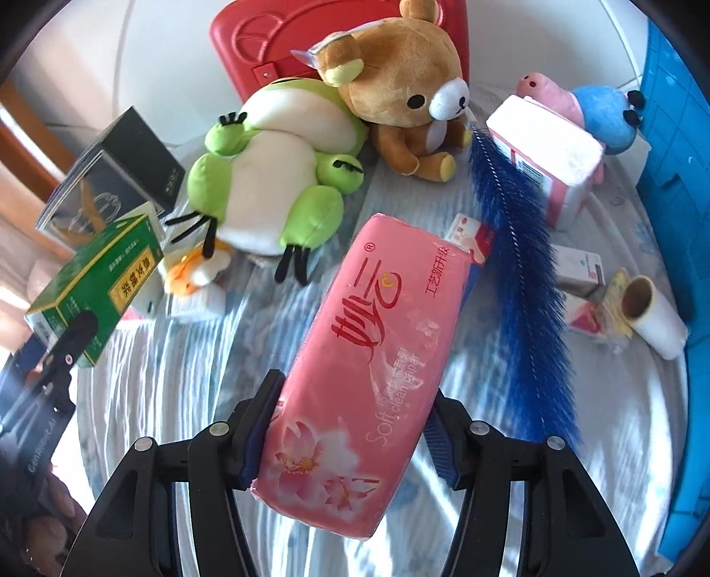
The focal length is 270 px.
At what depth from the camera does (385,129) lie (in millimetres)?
201

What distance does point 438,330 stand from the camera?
0.313 ft

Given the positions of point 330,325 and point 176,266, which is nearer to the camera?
point 330,325

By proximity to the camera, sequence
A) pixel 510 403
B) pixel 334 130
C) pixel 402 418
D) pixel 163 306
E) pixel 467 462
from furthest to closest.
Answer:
pixel 163 306 → pixel 334 130 → pixel 510 403 → pixel 402 418 → pixel 467 462

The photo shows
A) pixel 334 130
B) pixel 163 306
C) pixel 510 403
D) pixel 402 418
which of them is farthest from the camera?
pixel 163 306

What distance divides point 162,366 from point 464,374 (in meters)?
0.297

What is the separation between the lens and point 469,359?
0.567ft

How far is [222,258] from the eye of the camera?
9.08 inches

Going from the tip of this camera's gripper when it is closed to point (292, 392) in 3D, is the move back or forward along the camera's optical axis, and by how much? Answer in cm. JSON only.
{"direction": "back", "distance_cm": 4.4}

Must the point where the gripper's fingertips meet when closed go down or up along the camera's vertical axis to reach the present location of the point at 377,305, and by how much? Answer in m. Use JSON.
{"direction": "up", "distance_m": 0.036}

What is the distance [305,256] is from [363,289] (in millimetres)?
143

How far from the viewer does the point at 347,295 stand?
9.6 centimetres

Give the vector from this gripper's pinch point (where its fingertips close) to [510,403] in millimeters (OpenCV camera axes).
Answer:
(106, 30, 23)

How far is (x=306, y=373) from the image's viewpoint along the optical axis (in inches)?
3.43

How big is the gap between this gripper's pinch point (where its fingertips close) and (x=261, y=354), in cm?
12.2

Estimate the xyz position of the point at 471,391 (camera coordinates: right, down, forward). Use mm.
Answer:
(82, 59, 165)

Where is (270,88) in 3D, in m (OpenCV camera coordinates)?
(-0.077, -0.208, 0.195)

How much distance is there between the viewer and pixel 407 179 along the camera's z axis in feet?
0.762

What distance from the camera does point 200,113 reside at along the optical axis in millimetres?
397

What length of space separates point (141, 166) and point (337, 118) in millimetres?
326

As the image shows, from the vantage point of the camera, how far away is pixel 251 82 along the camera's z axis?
228mm

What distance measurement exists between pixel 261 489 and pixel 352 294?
0.075 metres

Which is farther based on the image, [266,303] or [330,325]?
[266,303]

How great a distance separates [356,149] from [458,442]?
254 mm

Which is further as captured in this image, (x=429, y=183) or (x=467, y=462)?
(x=429, y=183)

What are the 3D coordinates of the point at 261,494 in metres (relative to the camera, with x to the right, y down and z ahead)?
(-0.030, 0.064, 0.072)

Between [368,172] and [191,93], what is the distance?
439mm
